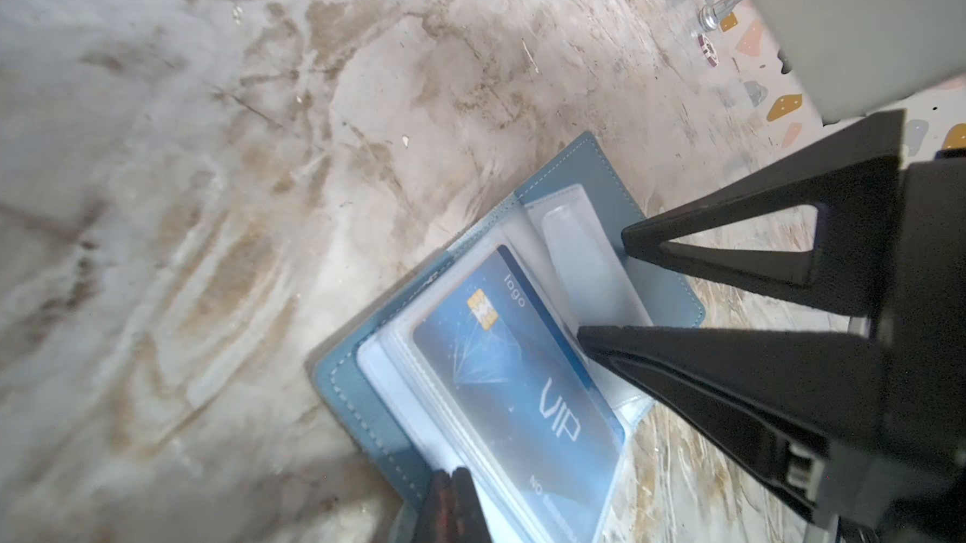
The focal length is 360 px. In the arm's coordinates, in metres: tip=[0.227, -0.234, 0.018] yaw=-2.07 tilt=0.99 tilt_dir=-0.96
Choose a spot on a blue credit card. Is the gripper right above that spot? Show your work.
Blue credit card: pixel (494, 346)
Going straight down, the gripper lands at: (436, 485)
Gap right in the picture: about 0.013 m
Gap up in the picture: about 0.035 m
Picture right, in the arm's axes = (cos(yaw), sin(yaw)) = (cos(-2.07), sin(-2.07)) = (-0.479, -0.878)
Picture up, in the arm's axes = (-sin(yaw), cos(yaw)) = (0.878, -0.479)
Move = gap right * picture right + gap up * picture up = 0.013 * (-0.479, -0.878) + 0.035 * (0.878, -0.479) = (0.025, -0.028) m
Target = tip + move = (0.227, -0.234) + (0.025, -0.028) = (0.252, -0.262) m
Length of the move = sqrt(0.025^2 + (-0.028)^2) = 0.038 m
Lined up (within 0.02 m)? 0.038 >= 0.02, so no
